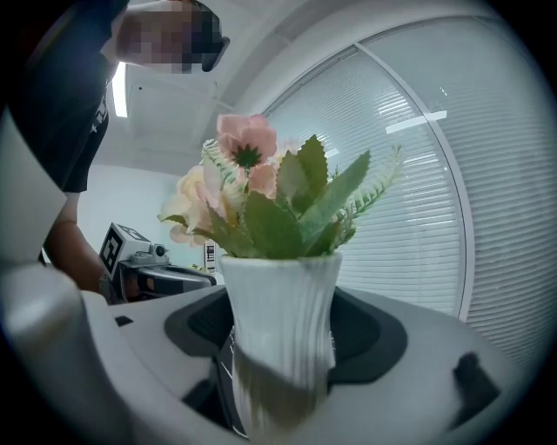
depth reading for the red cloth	red cloth not visible
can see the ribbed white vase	yes
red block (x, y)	red block not found
